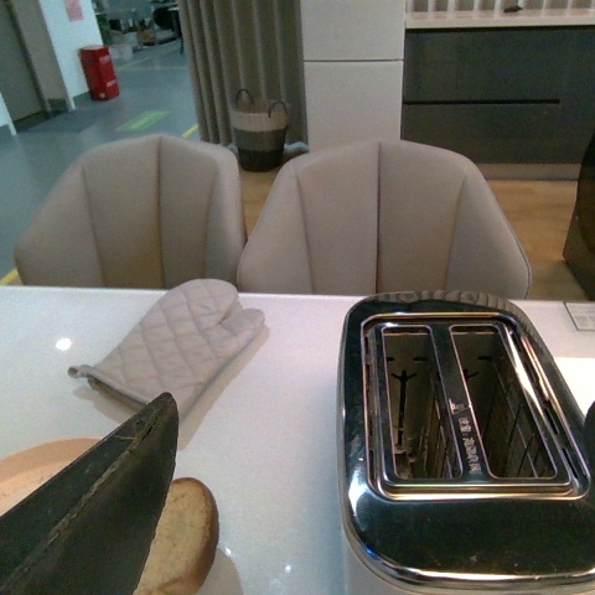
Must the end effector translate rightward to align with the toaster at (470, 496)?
yes
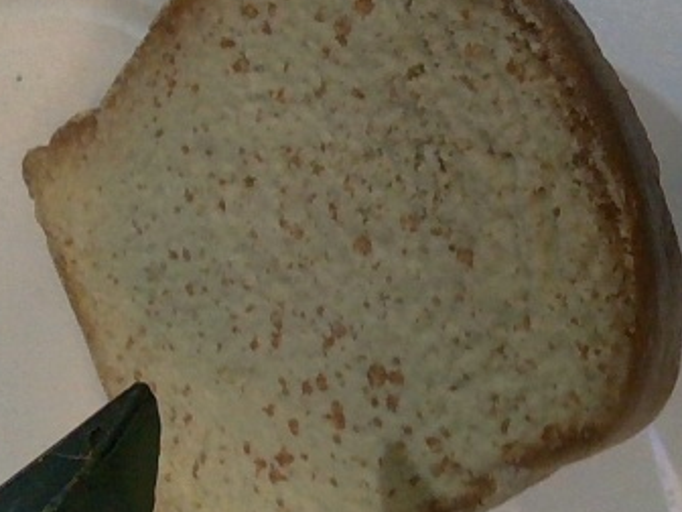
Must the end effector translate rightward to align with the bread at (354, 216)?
no
